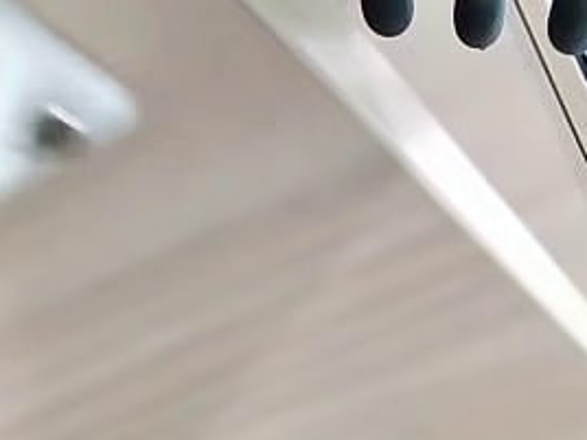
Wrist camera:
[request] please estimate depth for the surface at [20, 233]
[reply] 11.8 centimeters
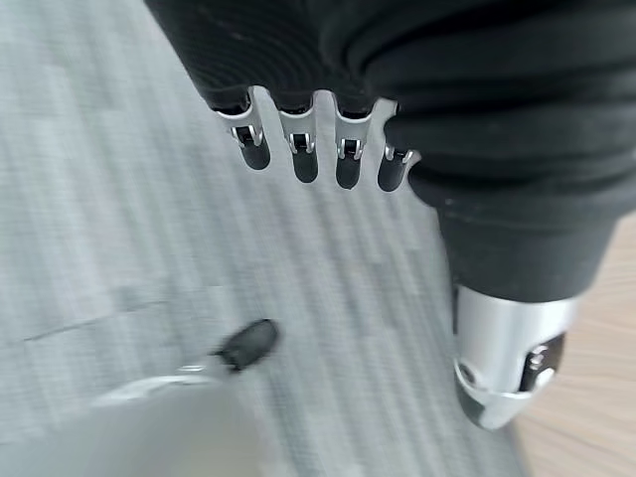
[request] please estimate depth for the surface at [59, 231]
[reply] 51.7 centimeters
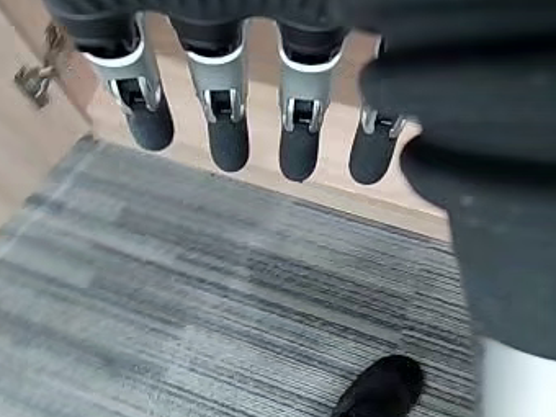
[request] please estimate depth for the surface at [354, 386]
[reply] 54.8 centimeters
